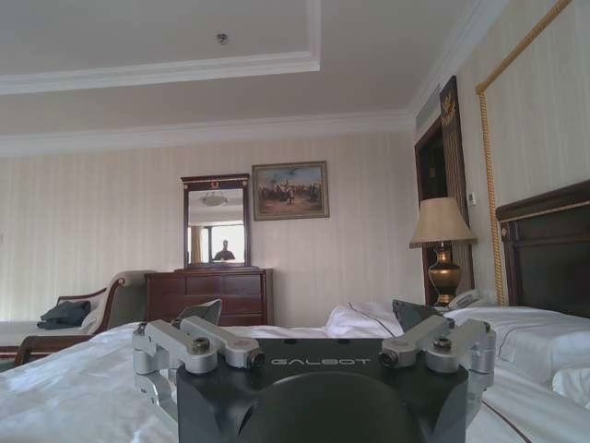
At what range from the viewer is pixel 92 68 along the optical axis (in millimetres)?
2998

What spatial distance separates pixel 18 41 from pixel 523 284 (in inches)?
143.64

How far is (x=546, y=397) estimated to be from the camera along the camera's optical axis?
1.704 ft

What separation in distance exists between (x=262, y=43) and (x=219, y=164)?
1.491 meters

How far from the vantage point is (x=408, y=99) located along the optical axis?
3570 mm

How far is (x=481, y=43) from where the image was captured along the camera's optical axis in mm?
2220

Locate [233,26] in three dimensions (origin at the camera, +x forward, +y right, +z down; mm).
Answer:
(2543, -406, -1399)

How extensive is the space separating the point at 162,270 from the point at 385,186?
8.295 feet

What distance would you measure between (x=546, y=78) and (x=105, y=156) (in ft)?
13.258

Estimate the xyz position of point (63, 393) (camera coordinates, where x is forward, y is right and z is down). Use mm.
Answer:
(900, -574, 428)

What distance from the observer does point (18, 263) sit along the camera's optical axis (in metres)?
3.970

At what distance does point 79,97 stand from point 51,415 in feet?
10.545

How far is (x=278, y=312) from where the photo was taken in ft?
12.242

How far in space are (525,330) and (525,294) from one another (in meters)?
0.712

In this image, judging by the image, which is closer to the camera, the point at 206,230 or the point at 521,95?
the point at 521,95

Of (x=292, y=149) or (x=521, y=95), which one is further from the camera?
(x=292, y=149)

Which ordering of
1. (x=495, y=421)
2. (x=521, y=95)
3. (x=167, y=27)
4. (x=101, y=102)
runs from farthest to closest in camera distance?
(x=101, y=102) → (x=167, y=27) → (x=521, y=95) → (x=495, y=421)

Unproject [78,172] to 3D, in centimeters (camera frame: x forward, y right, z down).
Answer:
(403.9, -239.1, -58.2)

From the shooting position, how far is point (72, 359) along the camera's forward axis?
123.7 cm

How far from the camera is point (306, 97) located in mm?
3435

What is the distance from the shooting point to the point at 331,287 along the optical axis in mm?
3719

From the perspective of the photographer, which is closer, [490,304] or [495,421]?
[495,421]

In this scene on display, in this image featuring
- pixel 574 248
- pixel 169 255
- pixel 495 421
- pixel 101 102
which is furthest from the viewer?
pixel 169 255
